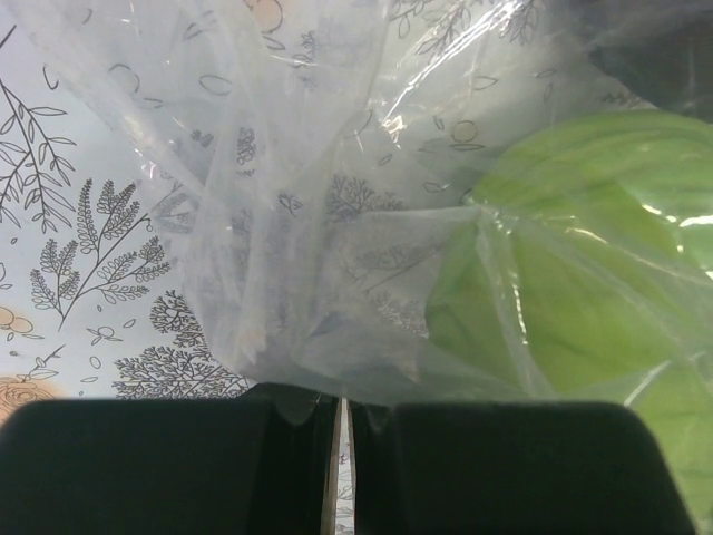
Of the spot at pixel (414, 56) and the spot at pixel (191, 237), which one is farther from the camera? The spot at pixel (191, 237).
Need the farther of the spot at pixel (283, 326) and the spot at pixel (27, 235) from the camera. The spot at pixel (283, 326).
Camera distance of the spot at pixel (30, 96) (centimeters)? No need to be exact. Roughly 11 centimetres.
